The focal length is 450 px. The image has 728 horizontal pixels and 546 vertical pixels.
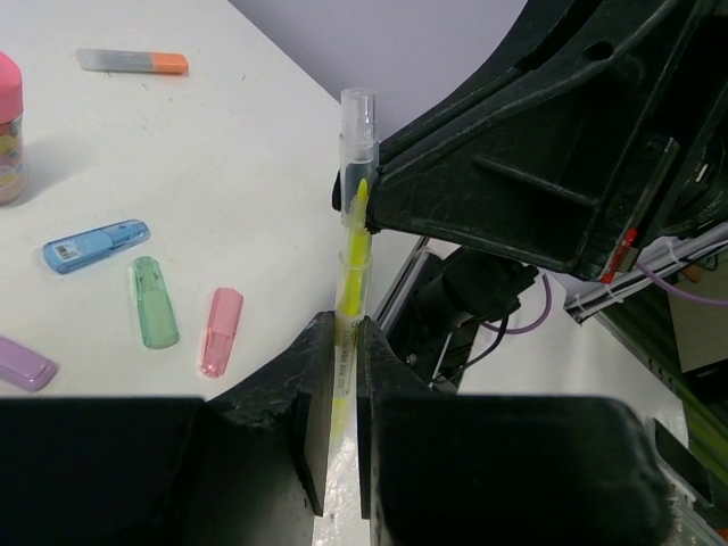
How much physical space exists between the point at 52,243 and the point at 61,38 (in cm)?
27.0

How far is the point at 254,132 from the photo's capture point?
56.3cm

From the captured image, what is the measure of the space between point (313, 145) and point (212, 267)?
0.26 metres

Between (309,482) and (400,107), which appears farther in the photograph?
(400,107)

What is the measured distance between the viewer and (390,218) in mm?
114

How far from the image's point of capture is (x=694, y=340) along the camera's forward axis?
9.711ft

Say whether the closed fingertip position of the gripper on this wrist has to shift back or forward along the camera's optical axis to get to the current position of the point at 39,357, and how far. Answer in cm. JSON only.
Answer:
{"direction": "forward", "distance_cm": 15.9}

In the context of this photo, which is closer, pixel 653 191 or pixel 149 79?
pixel 653 191

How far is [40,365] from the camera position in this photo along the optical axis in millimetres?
305

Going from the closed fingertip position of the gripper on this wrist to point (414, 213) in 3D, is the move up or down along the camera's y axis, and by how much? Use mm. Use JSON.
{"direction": "up", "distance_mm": 33}

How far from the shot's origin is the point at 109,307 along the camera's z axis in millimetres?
362

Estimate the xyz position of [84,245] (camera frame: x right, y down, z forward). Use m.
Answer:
(-0.229, -0.026, 0.364)

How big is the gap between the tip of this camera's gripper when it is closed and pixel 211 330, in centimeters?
27.7

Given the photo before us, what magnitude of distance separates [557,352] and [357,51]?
1.837 ft

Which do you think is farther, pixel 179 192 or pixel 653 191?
pixel 179 192

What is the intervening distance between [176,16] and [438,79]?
37.3cm

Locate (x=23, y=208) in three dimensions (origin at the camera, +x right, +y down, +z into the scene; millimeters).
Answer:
(-280, -56, 363)

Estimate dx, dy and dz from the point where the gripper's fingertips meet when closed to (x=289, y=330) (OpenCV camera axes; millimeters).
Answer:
(-68, 36, 297)

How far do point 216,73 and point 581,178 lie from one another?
564 millimetres

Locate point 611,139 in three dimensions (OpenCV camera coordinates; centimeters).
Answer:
(7.6, -4.2, 13.6)

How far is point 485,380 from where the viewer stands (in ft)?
1.87

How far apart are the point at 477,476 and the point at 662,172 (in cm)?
14.2

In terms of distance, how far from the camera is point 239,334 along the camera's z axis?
1.360 ft

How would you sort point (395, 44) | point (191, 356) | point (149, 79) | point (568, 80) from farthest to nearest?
point (395, 44) → point (149, 79) → point (191, 356) → point (568, 80)

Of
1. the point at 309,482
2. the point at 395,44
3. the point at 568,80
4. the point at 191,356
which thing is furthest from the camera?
the point at 395,44

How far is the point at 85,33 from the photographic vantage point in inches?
19.39

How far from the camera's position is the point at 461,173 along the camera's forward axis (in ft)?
0.40
